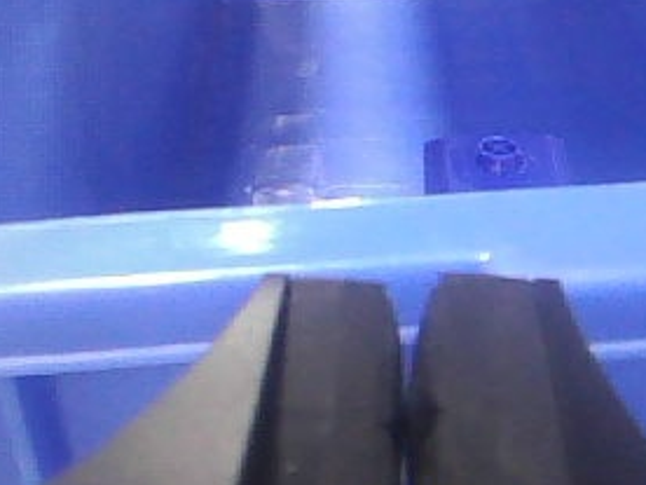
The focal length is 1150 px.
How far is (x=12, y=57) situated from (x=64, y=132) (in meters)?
0.04

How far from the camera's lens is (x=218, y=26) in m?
0.60

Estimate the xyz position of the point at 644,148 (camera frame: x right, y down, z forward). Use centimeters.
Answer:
(13.8, -4.0, 48.8)

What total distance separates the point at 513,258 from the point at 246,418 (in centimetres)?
8.8

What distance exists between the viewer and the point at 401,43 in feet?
1.91

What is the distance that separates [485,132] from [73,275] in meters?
0.36

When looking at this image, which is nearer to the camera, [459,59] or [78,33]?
[78,33]

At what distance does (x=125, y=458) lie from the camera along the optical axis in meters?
0.08

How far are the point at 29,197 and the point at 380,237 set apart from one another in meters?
0.14

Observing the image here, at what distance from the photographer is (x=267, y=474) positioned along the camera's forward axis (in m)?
0.09

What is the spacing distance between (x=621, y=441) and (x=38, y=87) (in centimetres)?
23.8

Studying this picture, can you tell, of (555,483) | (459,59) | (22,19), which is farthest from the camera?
(459,59)

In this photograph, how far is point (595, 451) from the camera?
89 mm

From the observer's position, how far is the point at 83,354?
178 mm

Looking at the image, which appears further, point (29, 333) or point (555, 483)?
point (29, 333)

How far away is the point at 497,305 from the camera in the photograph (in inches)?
4.48

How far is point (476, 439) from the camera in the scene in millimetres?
91

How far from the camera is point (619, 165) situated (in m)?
0.48

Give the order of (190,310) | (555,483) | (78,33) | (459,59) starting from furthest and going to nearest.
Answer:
(459,59) > (78,33) > (190,310) > (555,483)

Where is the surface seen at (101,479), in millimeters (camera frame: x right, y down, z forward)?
(-15, 16, 81)

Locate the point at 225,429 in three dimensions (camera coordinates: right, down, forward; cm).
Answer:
(-0.7, 1.4, 8.8)

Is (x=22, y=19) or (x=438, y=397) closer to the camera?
(x=438, y=397)
